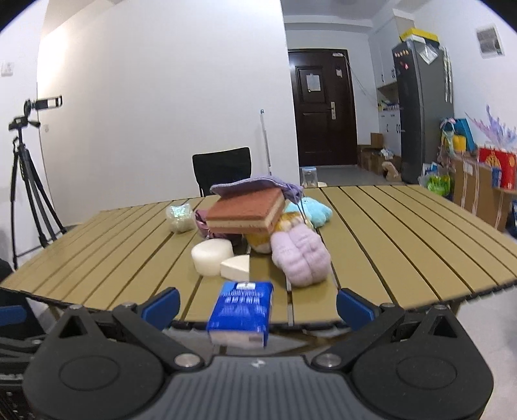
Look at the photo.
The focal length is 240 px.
is the blue tissue pack thinner than 11 cm across Yes
Where along the depth axis is the white wedge, counting from the camera? 29.5 cm
